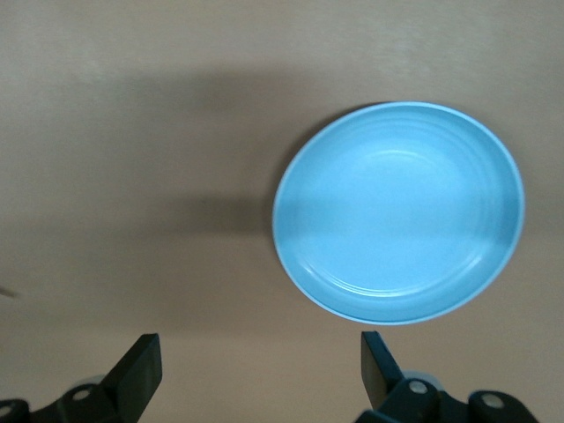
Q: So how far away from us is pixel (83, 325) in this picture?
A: 380 mm
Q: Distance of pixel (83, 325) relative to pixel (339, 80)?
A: 372 mm
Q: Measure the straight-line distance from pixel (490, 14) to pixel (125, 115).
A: 289 mm
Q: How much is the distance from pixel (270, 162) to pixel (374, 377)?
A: 200 mm
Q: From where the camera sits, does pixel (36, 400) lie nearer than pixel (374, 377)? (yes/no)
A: no
